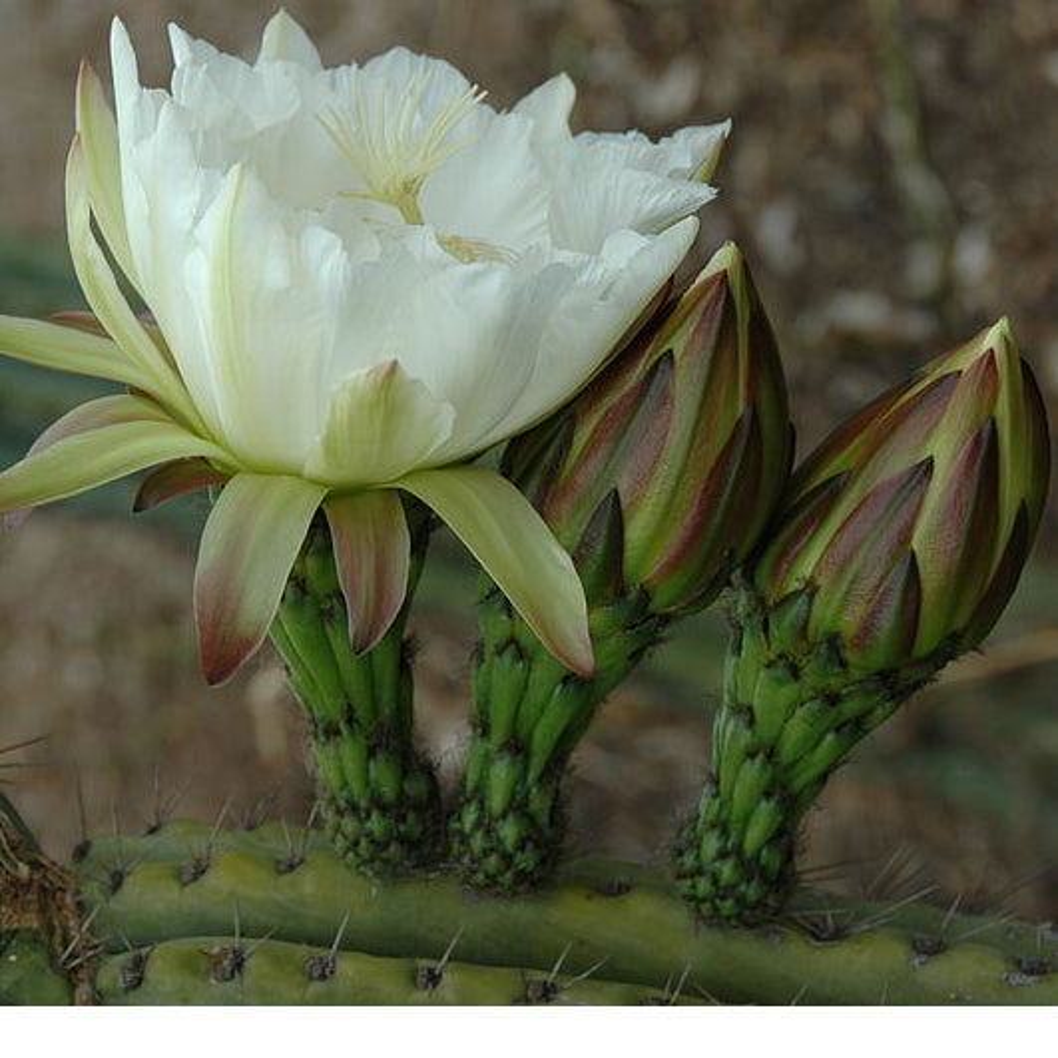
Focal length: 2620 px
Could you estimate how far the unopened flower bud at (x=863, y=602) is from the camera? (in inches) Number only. 26.3
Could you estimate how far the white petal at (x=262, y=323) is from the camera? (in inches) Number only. 24.8
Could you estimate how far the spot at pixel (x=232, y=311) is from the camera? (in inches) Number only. 24.8
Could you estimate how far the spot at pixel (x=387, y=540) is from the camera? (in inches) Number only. 25.2
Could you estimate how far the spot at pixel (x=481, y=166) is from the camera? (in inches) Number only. 27.4
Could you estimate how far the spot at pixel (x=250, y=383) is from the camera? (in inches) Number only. 25.1
